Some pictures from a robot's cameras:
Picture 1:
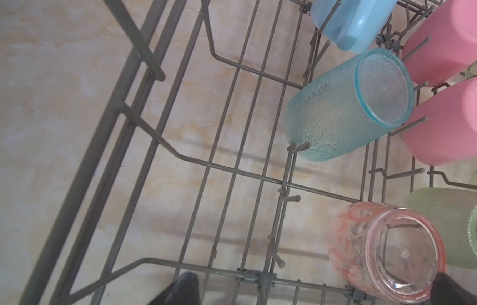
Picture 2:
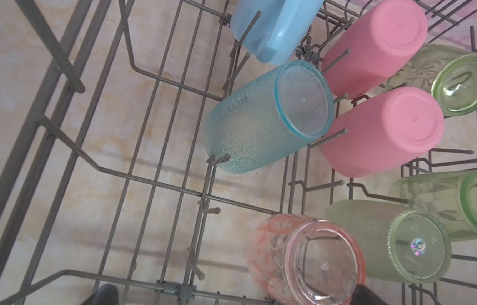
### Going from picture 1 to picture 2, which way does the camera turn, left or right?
Right

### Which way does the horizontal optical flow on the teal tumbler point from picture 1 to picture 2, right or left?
Left

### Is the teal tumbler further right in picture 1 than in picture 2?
Yes

